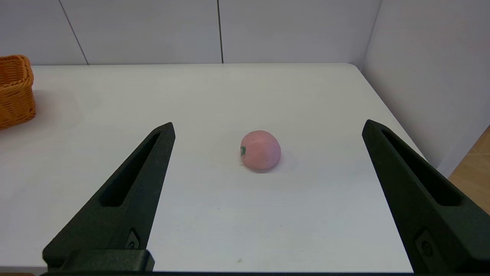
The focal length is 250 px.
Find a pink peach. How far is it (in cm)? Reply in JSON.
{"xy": [261, 148], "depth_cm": 34.4}
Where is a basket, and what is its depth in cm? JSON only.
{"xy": [17, 105], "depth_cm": 46.7}
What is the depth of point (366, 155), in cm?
39.6
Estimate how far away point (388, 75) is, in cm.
56.2
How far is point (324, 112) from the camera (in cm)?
49.8
